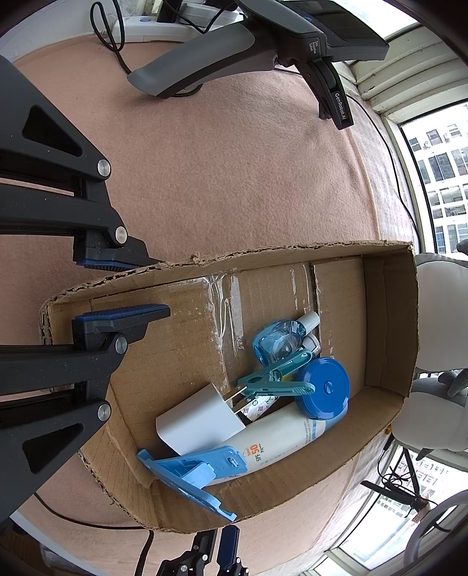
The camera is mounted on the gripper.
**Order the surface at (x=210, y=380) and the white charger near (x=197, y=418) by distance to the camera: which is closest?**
The white charger near (x=197, y=418)

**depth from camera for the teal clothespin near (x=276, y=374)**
Around 0.138 m

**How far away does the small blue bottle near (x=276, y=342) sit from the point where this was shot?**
Around 0.146 m

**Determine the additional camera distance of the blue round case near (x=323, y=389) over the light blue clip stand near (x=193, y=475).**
Around 0.038 m

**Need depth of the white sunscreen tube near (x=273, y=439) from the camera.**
Around 0.130 m

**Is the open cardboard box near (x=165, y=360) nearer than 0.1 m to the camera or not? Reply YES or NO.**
NO

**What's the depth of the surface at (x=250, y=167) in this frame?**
Around 0.158 m

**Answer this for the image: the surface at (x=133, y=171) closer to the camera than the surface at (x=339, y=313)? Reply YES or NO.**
YES

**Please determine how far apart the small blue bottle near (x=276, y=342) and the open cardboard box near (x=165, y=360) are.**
Around 0.075 m

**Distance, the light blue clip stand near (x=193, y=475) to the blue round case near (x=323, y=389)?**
Around 0.108 m

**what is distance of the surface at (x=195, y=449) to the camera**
Around 0.114 m

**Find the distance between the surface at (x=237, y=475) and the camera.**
Around 0.123 m

